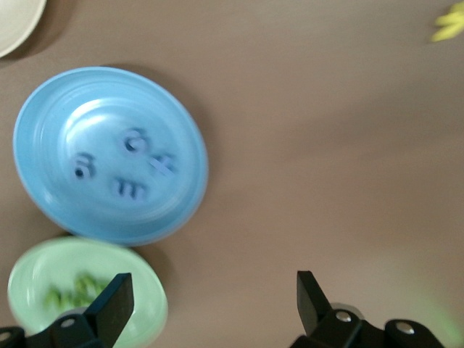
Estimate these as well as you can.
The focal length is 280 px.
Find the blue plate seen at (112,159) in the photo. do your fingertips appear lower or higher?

Lower

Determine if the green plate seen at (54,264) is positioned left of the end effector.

Yes

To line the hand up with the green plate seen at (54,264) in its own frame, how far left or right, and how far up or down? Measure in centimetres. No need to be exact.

left by 22, down by 8

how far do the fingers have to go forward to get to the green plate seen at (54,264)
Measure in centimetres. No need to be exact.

19

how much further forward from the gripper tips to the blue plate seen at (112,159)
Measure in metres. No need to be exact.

0.16

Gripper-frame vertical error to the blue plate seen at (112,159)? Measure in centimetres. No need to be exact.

up by 6

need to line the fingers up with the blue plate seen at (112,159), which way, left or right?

left

